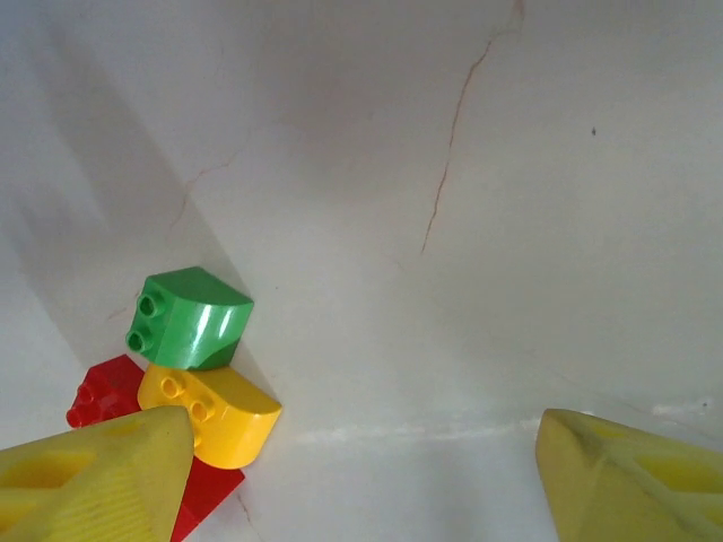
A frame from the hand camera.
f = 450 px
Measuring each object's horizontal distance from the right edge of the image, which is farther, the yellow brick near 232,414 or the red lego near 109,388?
The red lego.
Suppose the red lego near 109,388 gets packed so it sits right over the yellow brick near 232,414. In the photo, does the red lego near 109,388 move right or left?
Right.
